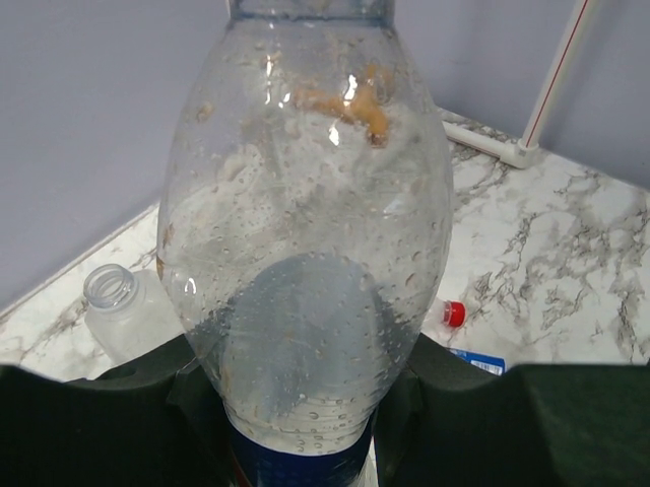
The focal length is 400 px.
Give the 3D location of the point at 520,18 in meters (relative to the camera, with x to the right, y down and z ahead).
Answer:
(0.314, -0.376, 0.644)

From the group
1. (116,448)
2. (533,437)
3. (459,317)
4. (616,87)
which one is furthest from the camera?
(616,87)

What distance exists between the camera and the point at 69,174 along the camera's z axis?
1.838ft

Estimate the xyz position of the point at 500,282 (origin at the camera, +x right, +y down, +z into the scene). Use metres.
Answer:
(0.241, 0.048, 0.555)

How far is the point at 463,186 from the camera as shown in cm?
66.8

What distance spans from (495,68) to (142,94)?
0.607 m

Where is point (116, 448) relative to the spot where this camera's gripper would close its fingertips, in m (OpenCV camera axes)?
(-0.024, 0.010, -0.093)

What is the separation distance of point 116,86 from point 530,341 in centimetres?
65.4

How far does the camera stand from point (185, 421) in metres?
0.075

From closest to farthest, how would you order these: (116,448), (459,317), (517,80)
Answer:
(116,448) → (459,317) → (517,80)

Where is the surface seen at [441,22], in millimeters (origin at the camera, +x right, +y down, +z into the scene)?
(209, -419, 731)

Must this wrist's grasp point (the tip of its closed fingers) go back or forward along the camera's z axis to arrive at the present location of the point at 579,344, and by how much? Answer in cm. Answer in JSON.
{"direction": "forward", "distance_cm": 34.7}

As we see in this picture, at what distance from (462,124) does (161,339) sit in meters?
0.662

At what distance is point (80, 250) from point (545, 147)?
844 mm

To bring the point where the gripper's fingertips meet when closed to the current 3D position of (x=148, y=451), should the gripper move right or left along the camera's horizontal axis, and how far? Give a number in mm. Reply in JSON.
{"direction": "left", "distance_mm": 21}

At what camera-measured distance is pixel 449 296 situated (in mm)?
547

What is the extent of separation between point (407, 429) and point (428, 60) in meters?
0.858

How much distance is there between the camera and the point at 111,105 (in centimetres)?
55.7

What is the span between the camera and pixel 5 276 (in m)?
0.559

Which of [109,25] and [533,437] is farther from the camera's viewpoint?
[109,25]

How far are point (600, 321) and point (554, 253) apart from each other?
0.113m

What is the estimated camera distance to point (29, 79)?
1.545 feet

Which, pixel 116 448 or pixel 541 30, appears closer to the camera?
pixel 116 448

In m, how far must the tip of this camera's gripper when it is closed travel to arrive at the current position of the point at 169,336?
0.256

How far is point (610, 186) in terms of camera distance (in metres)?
0.652

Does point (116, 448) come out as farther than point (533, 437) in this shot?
Yes

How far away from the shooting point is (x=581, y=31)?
1.627ft
